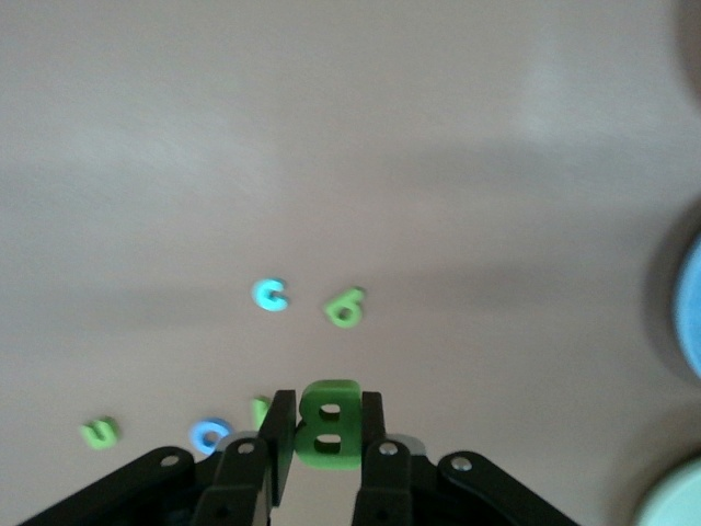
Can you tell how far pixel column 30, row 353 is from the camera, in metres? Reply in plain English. It's roughly 0.355 metres from the lens.
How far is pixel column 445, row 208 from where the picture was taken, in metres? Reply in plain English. Roughly 0.333 metres from the viewpoint.
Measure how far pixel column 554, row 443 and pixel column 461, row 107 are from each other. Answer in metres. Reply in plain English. My estimate is 0.306 metres.
